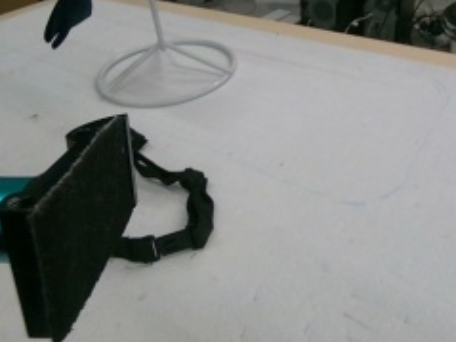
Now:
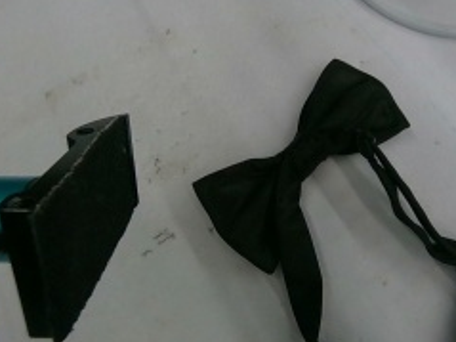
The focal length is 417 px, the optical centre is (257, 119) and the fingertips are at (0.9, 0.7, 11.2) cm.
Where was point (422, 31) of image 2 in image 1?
[156, 106]
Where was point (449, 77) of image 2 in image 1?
[176, 121]
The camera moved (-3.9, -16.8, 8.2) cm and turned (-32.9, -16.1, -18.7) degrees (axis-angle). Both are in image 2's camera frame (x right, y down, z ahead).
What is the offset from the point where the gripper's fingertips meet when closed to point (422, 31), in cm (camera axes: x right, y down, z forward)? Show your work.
Match in image 1: (156, 106)
Lens distortion: small
Without the rotation = (156, 106) rotated by (32.9, 16.1, 18.7) degrees = (324, -183)
Disparity in y = -183 - 31 = -214 px
Pixels from centre = -183 - 119 = -302 px
Depth = (focal length * move down - pixels from centre * move ahead) / disparity = (417 * (-16.8) - (-302) * 8.2) / (-214) = (-7005.6 - (-2476.4)) / (-214) = -4529.2 / (-214) = 21.2 cm
Right of the camera = (x - centre x) * depth / focal length = (422 - 257) * 21.2 / 417 = 8.4 cm
Down from the camera = (y - centre y) * depth / focal length = (31 - 119) * 21.2 / 417 = -4.5 cm
From the fingertips = (right, down, depth) - fingertips = (8.4, -4.5, 21.2) - (0.9, 0.7, 11.2) = (7.5, -5.2, 10.0) cm
Between the fingers? no
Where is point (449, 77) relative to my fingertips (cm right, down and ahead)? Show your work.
Match in image 1: (176, 121)
Lens distortion: small
Without the rotation = (176, 121) rotated by (32.9, 16.1, 18.7) degrees = (341, -155)
Disparity in y = -155 - 77 = -232 px
Pixels from centre = -155 - 119 = -274 px
Depth = (focal length * move down - pixels from centre * move ahead) / disparity = (417 * (-16.8) - (-274) * 8.2) / (-232) = (-7005.6 - (-2246.8)) / (-232) = -4758.8 / (-232) = 20.5 cm
Right of the camera = (x - centre x) * depth / focal length = (449 - 257) * 20.5 / 417 = 9.4 cm
Down from the camera = (y - centre y) * depth / focal length = (77 - 119) * 20.5 / 417 = -2.1 cm
From the fingertips = (right, down, depth) - fingertips = (9.4, -2.1, 20.5) - (0.9, 0.7, 11.2) = (8.5, -2.8, 9.3) cm
Between the fingers? no
